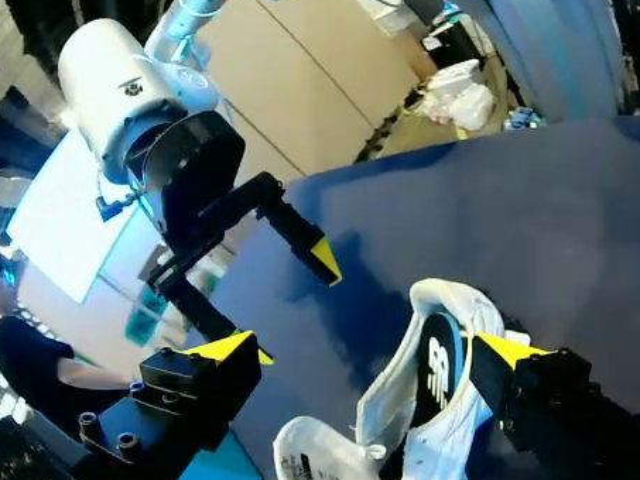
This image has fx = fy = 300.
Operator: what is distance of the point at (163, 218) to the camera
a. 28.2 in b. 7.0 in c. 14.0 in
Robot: b
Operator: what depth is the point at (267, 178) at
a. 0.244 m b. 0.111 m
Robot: a
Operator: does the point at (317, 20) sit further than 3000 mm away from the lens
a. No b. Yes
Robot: a
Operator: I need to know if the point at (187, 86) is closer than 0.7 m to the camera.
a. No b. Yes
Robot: b
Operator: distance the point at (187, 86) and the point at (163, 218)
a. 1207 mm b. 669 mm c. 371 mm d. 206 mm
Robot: d
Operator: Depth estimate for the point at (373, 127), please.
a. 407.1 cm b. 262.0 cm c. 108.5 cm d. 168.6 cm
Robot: b
